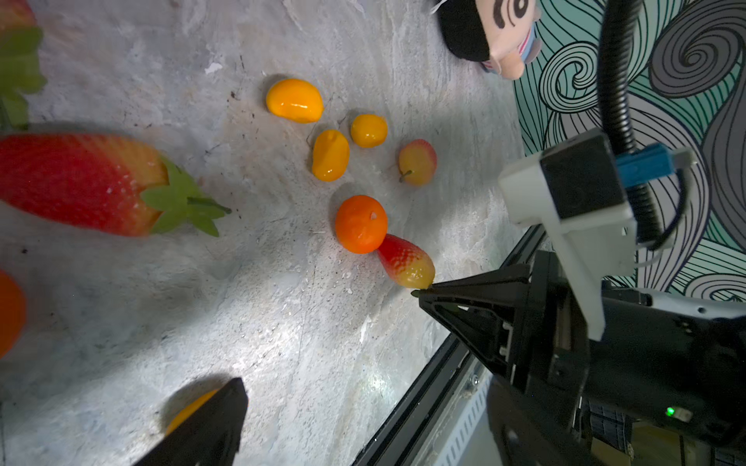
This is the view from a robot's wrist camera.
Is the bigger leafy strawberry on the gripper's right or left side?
Left.
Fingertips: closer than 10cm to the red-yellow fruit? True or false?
False.
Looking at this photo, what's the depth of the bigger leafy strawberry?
10.0cm.
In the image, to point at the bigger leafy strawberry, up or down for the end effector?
Up.
